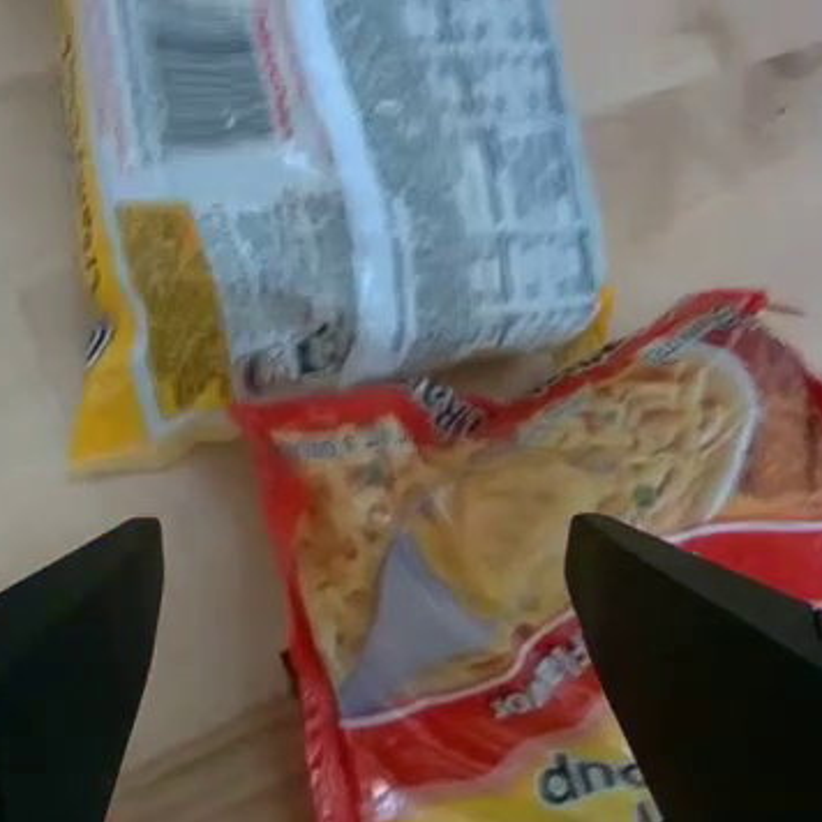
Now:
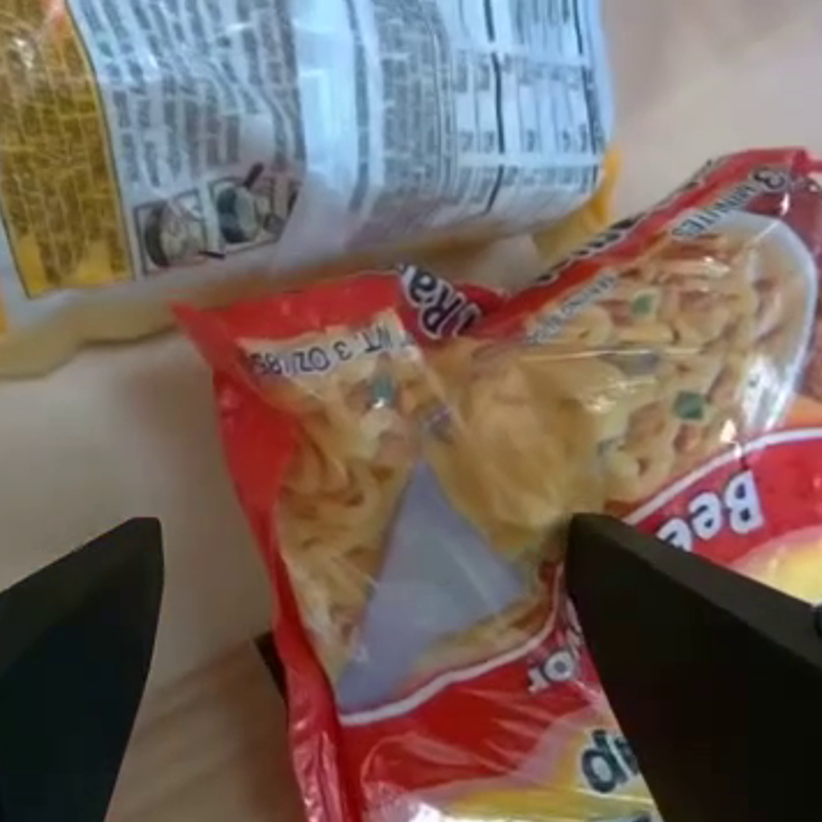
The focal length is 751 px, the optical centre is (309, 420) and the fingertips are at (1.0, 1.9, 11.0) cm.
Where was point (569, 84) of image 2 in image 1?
[565, 244]
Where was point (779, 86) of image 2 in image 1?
[782, 207]
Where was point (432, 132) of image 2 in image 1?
[452, 294]
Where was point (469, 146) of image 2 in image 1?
[481, 301]
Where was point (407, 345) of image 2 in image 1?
[403, 442]
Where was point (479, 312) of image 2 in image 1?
[484, 415]
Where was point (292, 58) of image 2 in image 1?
[348, 250]
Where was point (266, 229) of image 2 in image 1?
[331, 365]
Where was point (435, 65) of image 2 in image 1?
[453, 246]
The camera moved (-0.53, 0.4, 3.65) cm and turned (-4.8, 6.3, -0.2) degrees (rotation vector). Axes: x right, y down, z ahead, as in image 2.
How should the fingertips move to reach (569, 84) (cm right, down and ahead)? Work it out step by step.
Match in image 1: (565, 244)
Lens distortion: small
With the camera's turn undone = (565, 244) rotated by (4.8, -6.3, 0.2) degrees = (481, 183)
Disparity in y = 183 - 84 = 99 px
Pixels from centre = 183 - 420 = -237 px
Depth = (focal length * move down - pixels from centre * move ahead) / disparity = (751 * 0.4 - (-237) * 3.65) / 99 = (300.4 - (-865.05)) / 99 = 1165.45 / 99 = 11.8 cm
Right of the camera = (x - centre x) * depth / focal length = (569 - 309) * 11.8 / 751 = 4.1 cm
Down from the camera = (y - centre y) * depth / focal length = (84 - 420) * 11.8 / 751 = -5.3 cm
From the fingertips = (right, down, depth) - fingertips = (4.1, -5.3, 11.8) - (1.0, 1.9, 11.0) = (3.1, -7.2, 0.8) cm
If I closed now, would that point be between the fingertips? no
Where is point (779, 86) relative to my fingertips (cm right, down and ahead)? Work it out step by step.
Match in image 1: (782, 207)
Lens distortion: small
With the camera's turn undone = (782, 207) rotated by (4.8, -6.3, 0.2) degrees = (685, 154)
Disparity in x = 685 - 779 = -94 px
Pixels from centre = 685 - 309 = 376 px
Depth = (focal length * move right - pixels from centre * move ahead) / disparity = (751 * (-0.53) - 376 * 3.65) / (-94) = (-398.03 - 1372.4) / (-94) = -1770.43 / (-94) = 18.8 cm
Right of the camera ~ 11.9 cm
Down from the camera ~ -8.5 cm
From the fingertips = (right, down, depth) - fingertips = (11.9, -8.5, 18.8) - (1.0, 1.9, 11.0) = (10.9, -10.4, 7.8) cm
If I closed now, would that point be between the fingertips? no
